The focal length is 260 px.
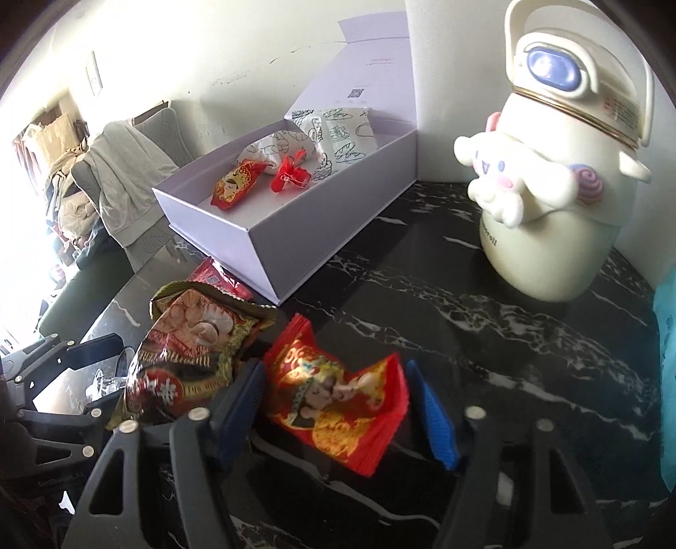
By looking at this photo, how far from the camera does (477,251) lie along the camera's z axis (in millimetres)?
172

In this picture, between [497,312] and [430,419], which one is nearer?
[430,419]

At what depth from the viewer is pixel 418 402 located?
0.316ft

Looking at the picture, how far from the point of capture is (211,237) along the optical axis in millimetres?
174

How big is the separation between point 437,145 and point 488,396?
225mm

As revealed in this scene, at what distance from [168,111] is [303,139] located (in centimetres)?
79.2

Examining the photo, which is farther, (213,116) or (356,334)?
(213,116)

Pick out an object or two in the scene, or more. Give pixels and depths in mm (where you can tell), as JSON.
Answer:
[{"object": "cream cartoon kettle", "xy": [554, 178]}, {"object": "red snack packet", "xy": [338, 405], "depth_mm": 97}]

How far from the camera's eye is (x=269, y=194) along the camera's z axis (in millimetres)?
261

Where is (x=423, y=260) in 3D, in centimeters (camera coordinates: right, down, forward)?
(6.1, -2.2, 17.3)

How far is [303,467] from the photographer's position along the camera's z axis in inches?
3.95

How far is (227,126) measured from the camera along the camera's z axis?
698 mm

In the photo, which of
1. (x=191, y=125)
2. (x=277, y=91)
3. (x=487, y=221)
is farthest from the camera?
(x=191, y=125)

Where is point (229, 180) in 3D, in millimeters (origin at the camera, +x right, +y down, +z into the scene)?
(-117, -123, 250)

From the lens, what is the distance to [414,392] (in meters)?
0.101

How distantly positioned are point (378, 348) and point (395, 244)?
0.086m

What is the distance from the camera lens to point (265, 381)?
0.110 metres
